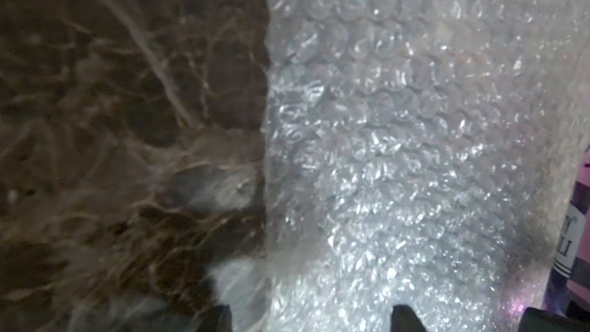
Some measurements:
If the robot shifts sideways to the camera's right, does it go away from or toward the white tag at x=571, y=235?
toward
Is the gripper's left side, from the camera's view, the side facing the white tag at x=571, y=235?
no
